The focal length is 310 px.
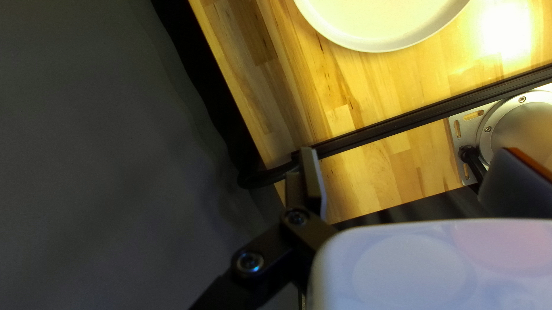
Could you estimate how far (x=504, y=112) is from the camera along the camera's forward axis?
0.424 meters

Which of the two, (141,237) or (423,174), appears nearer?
(141,237)

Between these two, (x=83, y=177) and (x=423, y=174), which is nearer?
(x=83, y=177)

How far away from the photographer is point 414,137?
46.8 cm

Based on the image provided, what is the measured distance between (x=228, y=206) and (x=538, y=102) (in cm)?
48.0

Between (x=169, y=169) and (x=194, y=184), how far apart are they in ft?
0.179

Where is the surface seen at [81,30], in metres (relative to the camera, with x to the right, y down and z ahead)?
(-0.244, -0.164, 0.384)

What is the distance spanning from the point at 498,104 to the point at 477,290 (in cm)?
47.2

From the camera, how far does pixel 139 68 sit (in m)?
0.460

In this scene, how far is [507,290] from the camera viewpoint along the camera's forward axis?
0.062m

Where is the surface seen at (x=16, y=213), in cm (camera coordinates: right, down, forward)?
(-22.8, 4.7, 26.9)

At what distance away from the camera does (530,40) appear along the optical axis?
404mm

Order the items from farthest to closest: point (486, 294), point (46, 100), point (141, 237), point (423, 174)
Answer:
1. point (423, 174)
2. point (141, 237)
3. point (46, 100)
4. point (486, 294)

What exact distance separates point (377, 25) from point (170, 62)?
0.339 m

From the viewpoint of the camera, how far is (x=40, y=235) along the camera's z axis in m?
0.280

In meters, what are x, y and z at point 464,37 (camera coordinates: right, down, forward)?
(0.251, -0.164, 0.407)

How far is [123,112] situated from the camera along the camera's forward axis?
409mm

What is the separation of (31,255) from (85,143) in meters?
0.129

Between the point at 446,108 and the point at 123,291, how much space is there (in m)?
0.479

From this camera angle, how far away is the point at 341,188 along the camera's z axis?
0.512 m

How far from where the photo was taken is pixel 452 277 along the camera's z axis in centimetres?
6.5

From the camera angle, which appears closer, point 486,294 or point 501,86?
point 486,294

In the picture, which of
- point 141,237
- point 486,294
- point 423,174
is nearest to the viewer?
point 486,294
